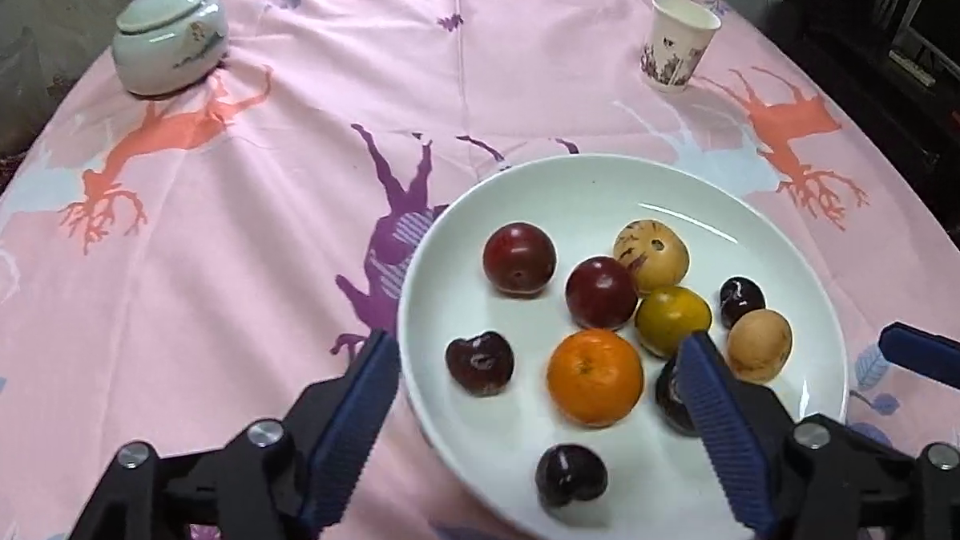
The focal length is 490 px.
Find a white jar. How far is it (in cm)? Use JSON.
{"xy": [174, 30], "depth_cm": 35.1}
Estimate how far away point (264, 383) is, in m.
0.219
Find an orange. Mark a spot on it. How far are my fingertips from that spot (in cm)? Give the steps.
Where the fingertips would meet: at (535, 336), depth ≈ 13.1 cm
Orange: at (597, 370), depth ≈ 21.7 cm
Ahead = object depth - fingertip depth = 21.7 - 13.1 = 8.6 cm
Right of the fingertips ≈ 2.8 cm
Down from the fingertips ≈ 4.0 cm
Distance = √(ahead² + right² + down²) = √(8.6² + 2.8² + 4.0²) = 9.9 cm
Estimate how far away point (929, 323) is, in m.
0.289
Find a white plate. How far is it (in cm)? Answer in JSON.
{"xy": [663, 507], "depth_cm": 19.9}
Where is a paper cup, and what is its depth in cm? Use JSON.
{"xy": [681, 33], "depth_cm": 42.5}
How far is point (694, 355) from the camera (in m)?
0.108
